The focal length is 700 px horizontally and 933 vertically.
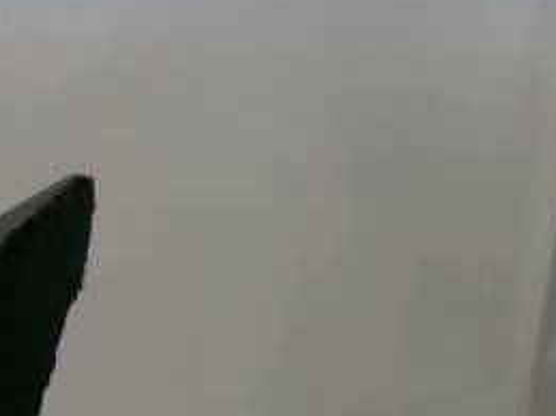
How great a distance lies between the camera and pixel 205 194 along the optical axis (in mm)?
497

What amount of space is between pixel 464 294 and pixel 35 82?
0.32 m

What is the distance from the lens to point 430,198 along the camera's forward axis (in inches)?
18.64

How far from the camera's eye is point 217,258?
508 mm

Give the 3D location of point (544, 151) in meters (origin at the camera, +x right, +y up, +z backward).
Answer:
(0.177, 0.028, -0.454)

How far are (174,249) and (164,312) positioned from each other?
40 mm

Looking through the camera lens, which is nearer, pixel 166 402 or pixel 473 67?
pixel 473 67

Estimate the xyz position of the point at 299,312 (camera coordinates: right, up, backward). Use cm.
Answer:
(1.7, -5.7, -50.9)

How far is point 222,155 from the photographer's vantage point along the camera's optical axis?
0.49 metres

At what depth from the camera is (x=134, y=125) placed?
0.49 metres

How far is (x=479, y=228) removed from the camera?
18.65 inches

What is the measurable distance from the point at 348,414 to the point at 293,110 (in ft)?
0.59

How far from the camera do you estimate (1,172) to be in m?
0.52

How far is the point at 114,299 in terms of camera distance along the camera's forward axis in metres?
0.53

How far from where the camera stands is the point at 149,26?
47.3cm

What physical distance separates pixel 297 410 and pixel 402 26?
0.752 feet

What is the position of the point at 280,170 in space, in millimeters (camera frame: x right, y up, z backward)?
(3, 20, -484)

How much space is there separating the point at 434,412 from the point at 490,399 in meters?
0.04

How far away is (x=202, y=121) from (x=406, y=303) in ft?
0.57
